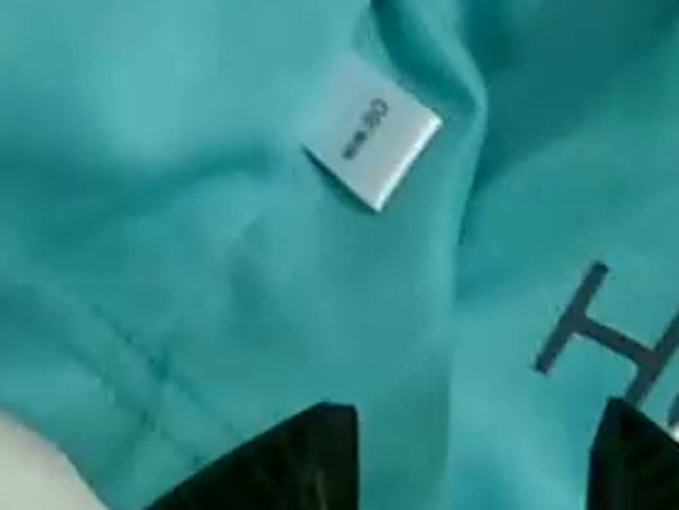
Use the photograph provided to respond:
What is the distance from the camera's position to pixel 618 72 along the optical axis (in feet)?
0.471

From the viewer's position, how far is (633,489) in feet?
0.367

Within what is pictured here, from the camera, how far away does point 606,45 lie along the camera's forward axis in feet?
0.472

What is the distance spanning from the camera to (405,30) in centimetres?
14.5

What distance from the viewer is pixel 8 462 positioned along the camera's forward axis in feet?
0.583

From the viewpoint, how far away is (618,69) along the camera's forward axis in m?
0.144

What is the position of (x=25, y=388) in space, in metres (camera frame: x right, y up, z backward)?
(-0.045, -0.019, -0.164)

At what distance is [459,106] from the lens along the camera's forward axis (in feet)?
0.478

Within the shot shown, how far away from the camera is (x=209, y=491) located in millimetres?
113

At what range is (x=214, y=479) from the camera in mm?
116

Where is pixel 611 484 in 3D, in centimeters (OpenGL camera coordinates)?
(2.9, -2.4, -11.6)
